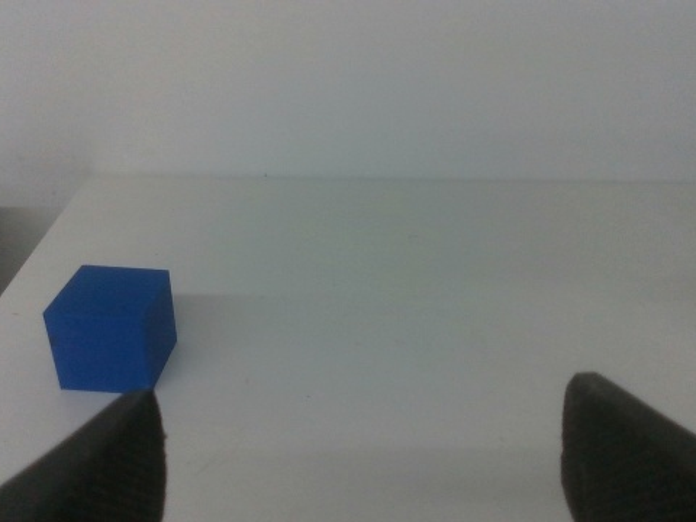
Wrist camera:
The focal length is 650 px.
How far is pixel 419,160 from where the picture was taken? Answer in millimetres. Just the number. 626
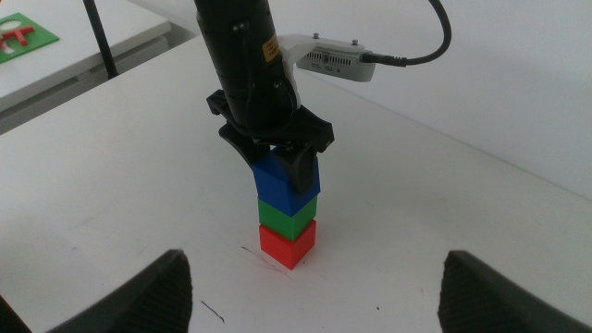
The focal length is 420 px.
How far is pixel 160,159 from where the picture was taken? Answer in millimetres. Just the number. 650
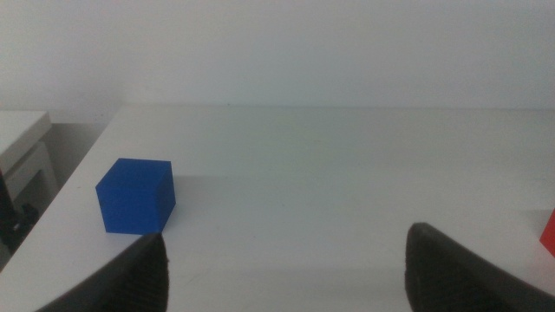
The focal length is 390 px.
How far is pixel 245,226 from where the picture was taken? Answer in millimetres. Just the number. 377
